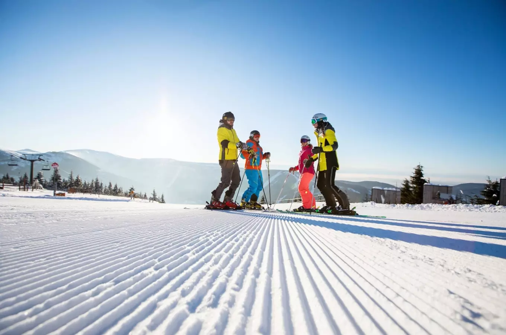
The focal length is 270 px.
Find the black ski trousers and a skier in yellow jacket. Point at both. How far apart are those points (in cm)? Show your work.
Black ski trousers: pixel (331, 188), depth: about 386.1 cm
Skier in yellow jacket: pixel (327, 166), depth: about 390.6 cm
Difference in the image plane: about 32.1 cm
Depth difference = 390.6 - 386.1 = 4.5 cm
Total distance = sqrt(difference in the image plane^2 + depth difference^2) = sqrt(32.1^2 + 4.5^2) = 32.4 cm
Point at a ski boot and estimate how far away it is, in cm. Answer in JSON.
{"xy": [341, 211], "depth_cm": 390.1}
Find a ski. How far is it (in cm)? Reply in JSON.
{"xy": [325, 213], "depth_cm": 409.5}
